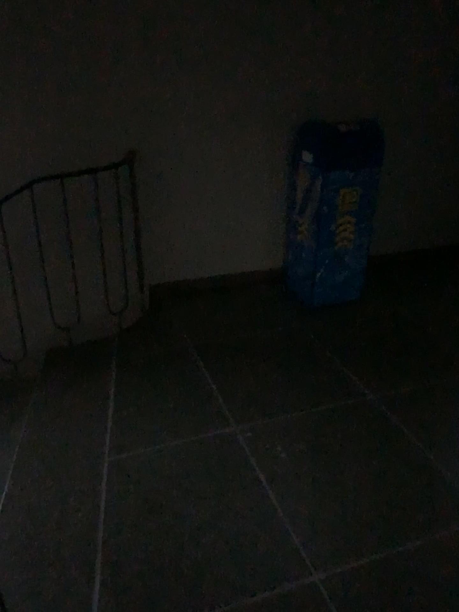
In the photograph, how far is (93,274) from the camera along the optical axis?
10.3 feet

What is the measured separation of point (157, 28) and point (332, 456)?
7.70 ft

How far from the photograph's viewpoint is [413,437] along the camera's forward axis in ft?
6.97

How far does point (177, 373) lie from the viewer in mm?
2553

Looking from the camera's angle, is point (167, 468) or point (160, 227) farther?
point (160, 227)

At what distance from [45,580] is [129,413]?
0.80 m

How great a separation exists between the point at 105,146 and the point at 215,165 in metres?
0.67

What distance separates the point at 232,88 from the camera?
9.91ft

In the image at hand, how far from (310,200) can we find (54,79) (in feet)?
4.97

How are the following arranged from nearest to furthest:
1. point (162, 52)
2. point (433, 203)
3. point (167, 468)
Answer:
point (167, 468)
point (162, 52)
point (433, 203)

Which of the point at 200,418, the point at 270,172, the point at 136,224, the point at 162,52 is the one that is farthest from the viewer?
the point at 270,172

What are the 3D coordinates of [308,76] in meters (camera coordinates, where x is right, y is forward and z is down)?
(0.49, 3.13, -1.36)

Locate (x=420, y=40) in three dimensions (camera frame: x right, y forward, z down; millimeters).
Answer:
(1237, 3295, -1664)

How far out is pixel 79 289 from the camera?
313 cm

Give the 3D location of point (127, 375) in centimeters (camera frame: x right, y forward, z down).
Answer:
(-51, 254, 38)

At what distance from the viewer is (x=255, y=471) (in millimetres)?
1962

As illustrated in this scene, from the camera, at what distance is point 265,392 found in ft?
7.93

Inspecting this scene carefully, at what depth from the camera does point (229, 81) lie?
3000mm

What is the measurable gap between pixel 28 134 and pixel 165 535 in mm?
2153

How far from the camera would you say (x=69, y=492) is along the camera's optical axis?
186 cm

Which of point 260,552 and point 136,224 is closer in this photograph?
point 260,552

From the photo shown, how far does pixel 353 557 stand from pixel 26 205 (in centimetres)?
244

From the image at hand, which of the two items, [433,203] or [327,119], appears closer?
[327,119]
